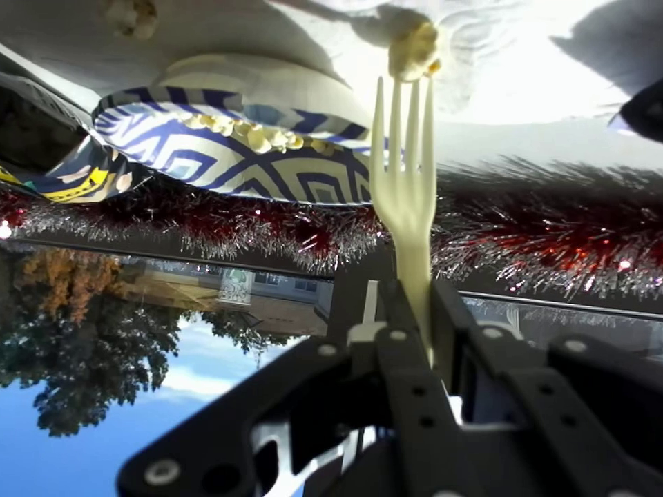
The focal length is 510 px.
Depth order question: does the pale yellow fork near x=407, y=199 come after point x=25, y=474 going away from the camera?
no
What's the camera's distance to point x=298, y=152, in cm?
Around 27.0 cm.
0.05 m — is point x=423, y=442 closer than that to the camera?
no
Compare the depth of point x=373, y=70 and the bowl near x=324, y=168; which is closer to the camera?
Point x=373, y=70 is closer to the camera.
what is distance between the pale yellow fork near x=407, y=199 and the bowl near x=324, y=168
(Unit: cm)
About 11.0 cm apart.
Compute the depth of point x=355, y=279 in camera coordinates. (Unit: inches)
The camera is 25.3 in from point x=355, y=279.
